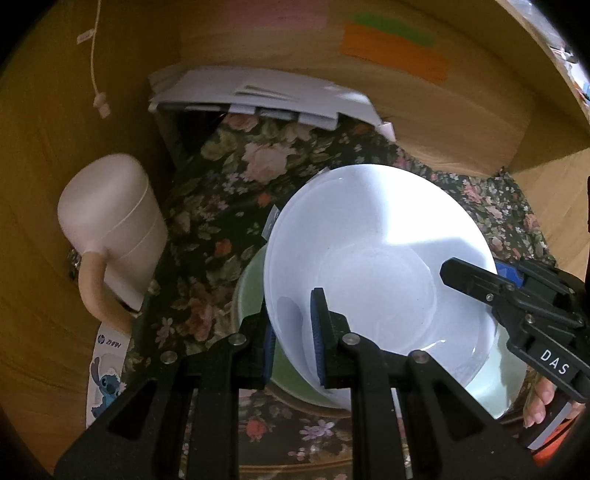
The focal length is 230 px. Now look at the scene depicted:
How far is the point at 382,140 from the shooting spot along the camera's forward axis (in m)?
0.292

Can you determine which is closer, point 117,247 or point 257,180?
point 117,247

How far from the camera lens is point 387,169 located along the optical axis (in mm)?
134

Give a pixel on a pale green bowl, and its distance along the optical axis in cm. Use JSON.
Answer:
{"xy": [255, 295], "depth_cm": 14.0}

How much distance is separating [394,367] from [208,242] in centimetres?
22.9

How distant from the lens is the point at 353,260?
0.148 meters

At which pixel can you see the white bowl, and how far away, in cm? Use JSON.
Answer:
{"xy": [371, 259], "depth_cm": 14.9}

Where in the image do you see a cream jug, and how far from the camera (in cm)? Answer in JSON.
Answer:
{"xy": [111, 221], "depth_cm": 10.6}

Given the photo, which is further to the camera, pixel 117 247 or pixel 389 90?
pixel 389 90

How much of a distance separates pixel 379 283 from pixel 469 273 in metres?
0.061

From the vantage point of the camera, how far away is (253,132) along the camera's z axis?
0.228 metres

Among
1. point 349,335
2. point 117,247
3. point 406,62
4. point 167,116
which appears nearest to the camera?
point 349,335

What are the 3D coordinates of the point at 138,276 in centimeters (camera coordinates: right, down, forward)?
(-12.2, 3.0, 14.3)

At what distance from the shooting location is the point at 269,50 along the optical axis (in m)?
0.259

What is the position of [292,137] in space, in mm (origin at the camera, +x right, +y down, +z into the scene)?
(-4, -115, 242)

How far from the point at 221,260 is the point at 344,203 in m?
0.152

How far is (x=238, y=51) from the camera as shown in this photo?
0.255 metres

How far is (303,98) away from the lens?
0.201 metres

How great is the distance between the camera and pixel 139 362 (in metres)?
0.115

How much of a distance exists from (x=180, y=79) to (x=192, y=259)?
0.229 meters
